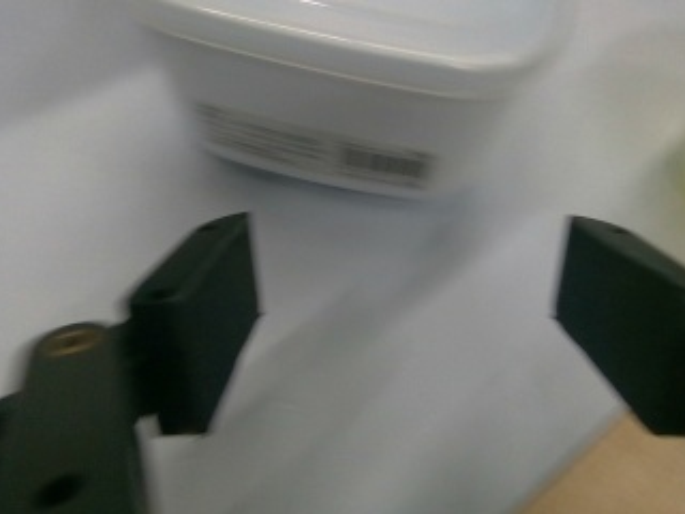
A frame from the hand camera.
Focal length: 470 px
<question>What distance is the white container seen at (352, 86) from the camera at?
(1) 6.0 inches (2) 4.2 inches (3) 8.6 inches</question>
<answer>2</answer>
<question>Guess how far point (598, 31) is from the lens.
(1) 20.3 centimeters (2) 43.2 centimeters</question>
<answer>1</answer>
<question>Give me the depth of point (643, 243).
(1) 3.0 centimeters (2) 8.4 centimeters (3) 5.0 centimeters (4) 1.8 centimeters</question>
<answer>2</answer>
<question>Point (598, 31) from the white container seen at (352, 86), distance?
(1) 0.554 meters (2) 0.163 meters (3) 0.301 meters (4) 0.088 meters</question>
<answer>2</answer>
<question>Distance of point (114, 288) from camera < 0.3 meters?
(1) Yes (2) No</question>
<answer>1</answer>
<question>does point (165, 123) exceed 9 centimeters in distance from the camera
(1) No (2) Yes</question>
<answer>2</answer>
